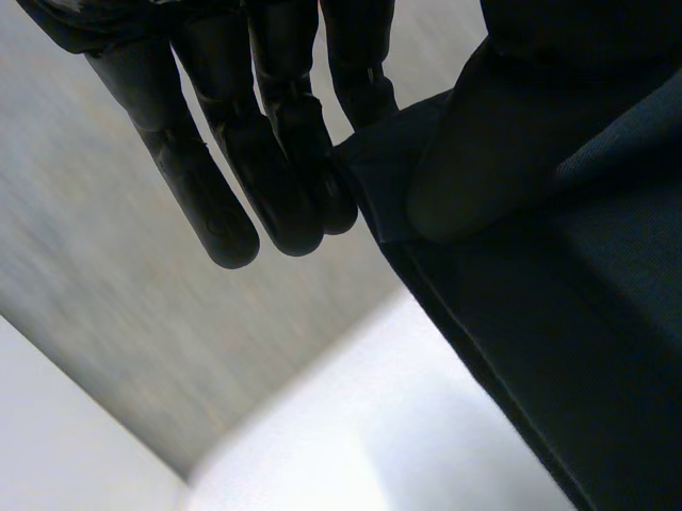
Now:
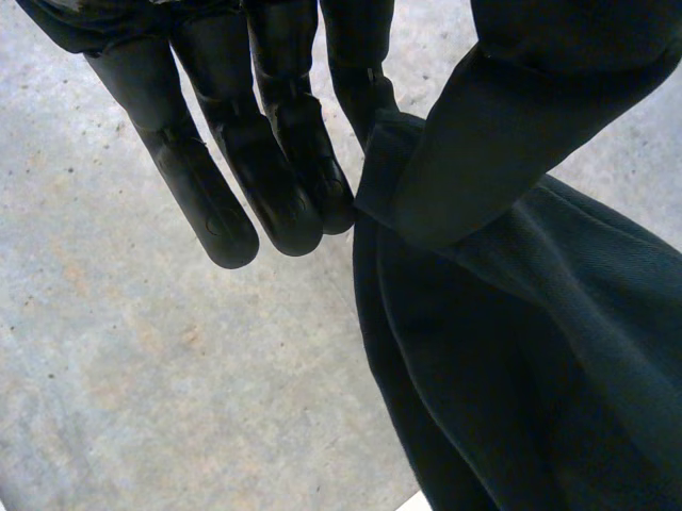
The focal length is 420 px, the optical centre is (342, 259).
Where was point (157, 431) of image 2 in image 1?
[144, 229]
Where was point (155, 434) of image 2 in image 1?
[142, 232]
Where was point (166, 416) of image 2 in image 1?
[151, 212]
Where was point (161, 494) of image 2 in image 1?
[163, 291]
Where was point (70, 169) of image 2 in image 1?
out of view
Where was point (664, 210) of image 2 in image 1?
out of view
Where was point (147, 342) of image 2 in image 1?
[109, 128]
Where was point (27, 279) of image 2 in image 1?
out of view
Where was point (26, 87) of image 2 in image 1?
out of view
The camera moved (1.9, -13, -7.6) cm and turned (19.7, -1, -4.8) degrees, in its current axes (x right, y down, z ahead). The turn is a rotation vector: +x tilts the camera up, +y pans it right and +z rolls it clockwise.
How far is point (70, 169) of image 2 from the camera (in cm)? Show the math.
Match in image 1: out of view, so can't triangulate
Estimated depth ≈ 67.4 cm
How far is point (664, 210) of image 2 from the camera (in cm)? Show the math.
Match in image 1: out of view, so can't triangulate
Estimated depth ≈ 84.8 cm
